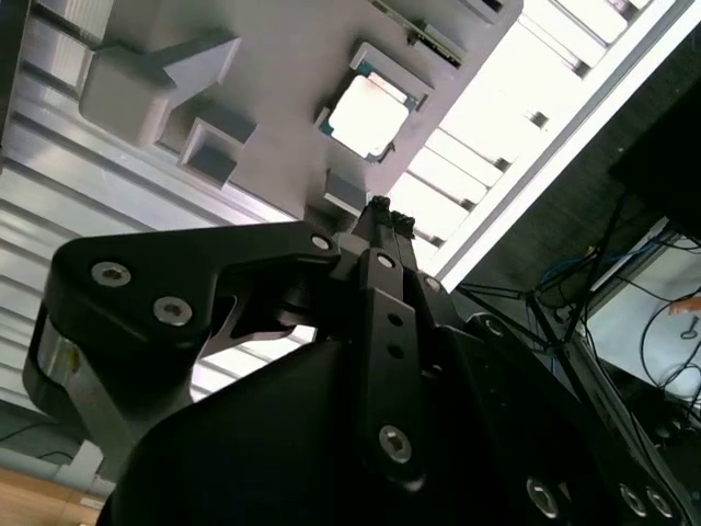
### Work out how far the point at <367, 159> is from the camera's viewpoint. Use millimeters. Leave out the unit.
302

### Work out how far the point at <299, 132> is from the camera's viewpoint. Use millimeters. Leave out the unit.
309

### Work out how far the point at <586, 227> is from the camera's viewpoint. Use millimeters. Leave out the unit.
1294

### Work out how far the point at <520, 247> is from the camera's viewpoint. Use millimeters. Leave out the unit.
1336

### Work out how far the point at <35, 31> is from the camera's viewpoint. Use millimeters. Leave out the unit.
283

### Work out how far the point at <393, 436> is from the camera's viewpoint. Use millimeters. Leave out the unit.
66

